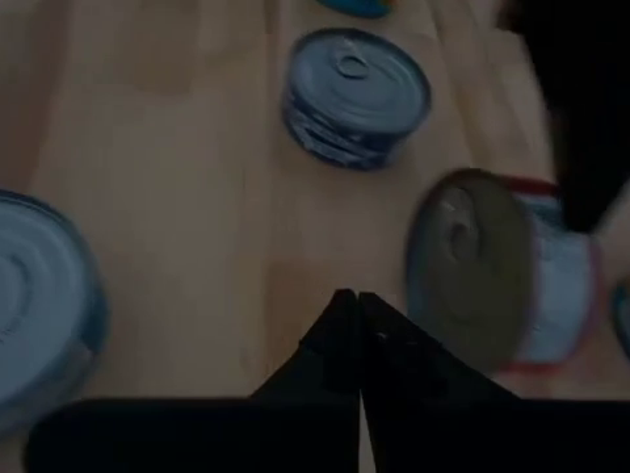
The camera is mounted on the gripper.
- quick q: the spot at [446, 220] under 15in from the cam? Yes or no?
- yes
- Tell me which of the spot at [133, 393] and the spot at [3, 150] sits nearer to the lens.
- the spot at [133, 393]
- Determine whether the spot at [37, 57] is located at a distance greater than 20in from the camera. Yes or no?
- no
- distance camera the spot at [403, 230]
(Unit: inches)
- 9.3in
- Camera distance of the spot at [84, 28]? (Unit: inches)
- 10.2in
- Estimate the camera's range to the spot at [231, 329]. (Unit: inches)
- 7.3in
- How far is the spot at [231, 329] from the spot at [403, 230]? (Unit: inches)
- 4.2in
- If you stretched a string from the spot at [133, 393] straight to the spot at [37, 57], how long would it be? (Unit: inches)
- 7.7in
